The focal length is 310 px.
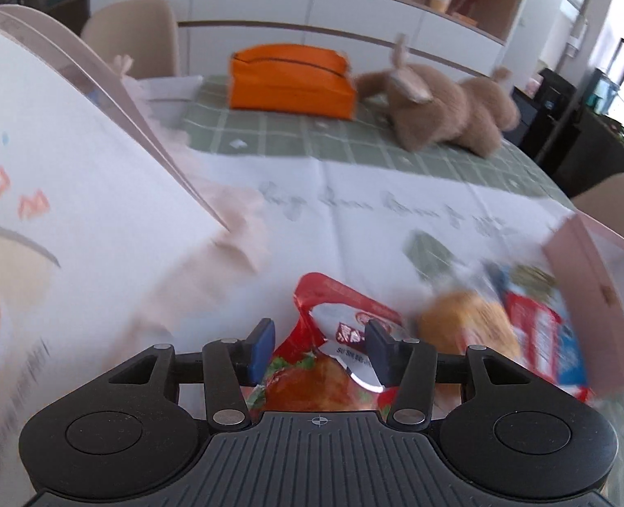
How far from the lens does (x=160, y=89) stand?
0.357m

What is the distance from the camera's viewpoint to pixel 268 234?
0.738 ft

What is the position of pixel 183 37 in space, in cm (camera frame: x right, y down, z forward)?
(-46.0, -76.7, 81.6)

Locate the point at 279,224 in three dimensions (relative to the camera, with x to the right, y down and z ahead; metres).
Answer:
(-0.025, -0.023, 0.234)

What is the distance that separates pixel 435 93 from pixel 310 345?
324mm

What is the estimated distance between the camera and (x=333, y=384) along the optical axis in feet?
0.439

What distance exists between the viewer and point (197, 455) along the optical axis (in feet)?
0.156

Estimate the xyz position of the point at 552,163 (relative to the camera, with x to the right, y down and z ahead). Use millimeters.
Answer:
(1876, -709, 1762)

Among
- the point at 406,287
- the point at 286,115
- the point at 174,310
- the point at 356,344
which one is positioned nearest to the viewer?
the point at 356,344

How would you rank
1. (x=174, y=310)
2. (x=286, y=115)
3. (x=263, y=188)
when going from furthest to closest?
(x=286, y=115), (x=263, y=188), (x=174, y=310)

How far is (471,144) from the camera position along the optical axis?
37.5 centimetres

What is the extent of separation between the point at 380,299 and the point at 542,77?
96.10 inches

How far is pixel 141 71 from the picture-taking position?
0.764 metres

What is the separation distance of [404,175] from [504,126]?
8.95 inches

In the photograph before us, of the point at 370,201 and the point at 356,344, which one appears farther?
the point at 370,201

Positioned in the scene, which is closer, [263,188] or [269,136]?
[263,188]

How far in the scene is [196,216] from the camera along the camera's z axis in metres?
0.178

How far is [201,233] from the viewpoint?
0.182 metres

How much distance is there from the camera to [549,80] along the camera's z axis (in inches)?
55.36

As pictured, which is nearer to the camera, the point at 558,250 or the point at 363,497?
the point at 363,497

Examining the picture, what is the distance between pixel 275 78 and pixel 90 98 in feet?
0.805

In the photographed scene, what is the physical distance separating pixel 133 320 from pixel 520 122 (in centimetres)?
235.9

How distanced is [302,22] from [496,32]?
854 millimetres
